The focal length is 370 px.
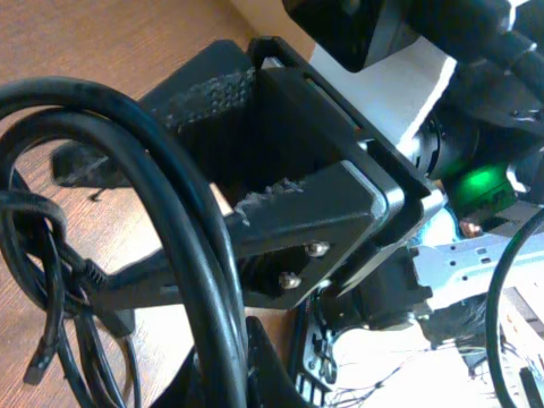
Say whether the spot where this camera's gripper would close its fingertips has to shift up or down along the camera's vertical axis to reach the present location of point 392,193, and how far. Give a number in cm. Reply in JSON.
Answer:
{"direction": "up", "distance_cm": 3.7}

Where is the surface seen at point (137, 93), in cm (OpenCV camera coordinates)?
(-17.1, -14.1, 45.5)

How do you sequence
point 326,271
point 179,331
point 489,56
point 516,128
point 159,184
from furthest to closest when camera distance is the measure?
point 179,331 > point 516,128 > point 326,271 > point 489,56 > point 159,184

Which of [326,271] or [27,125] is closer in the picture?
[27,125]

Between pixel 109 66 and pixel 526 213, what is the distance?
0.44 m

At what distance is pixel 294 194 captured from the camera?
0.11 metres

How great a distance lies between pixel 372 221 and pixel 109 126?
7.6cm

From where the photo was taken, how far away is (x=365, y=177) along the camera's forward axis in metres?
0.12

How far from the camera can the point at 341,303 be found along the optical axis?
0.47 metres

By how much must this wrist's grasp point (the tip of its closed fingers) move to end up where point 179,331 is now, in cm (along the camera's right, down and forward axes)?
(-8.4, 9.3, 26.5)

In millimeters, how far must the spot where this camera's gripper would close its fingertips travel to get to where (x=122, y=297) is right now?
35

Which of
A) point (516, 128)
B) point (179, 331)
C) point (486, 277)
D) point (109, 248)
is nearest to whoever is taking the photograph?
point (516, 128)

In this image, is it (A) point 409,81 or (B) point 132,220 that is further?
(B) point 132,220

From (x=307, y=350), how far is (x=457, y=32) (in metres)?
0.42

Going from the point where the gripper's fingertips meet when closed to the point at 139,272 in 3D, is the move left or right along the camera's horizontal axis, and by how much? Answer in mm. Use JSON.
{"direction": "left", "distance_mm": 27}

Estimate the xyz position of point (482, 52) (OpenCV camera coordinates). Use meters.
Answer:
(0.055, -0.040, 0.100)

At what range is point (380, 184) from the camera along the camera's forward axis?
0.381 ft

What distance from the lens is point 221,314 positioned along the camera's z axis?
0.06 metres

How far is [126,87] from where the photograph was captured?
0.44m

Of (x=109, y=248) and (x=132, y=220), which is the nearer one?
(x=109, y=248)

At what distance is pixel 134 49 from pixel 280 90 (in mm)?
435

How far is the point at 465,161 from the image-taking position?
202mm

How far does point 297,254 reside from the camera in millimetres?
126

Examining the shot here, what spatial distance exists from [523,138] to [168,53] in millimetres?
489

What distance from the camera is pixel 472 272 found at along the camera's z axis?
0.40 m

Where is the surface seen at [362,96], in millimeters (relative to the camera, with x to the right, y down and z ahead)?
(34, -41, 144)

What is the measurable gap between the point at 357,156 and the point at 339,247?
0.098 feet
